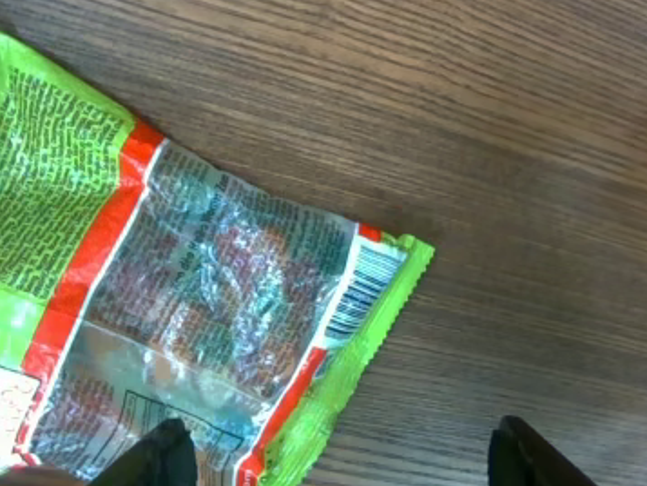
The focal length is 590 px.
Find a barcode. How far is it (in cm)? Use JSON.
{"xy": [377, 258], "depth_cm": 18.9}
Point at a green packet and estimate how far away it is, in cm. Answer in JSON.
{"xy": [48, 289], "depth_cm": 16.2}
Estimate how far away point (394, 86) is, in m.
0.201
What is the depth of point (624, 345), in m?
0.248
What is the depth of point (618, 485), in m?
0.265
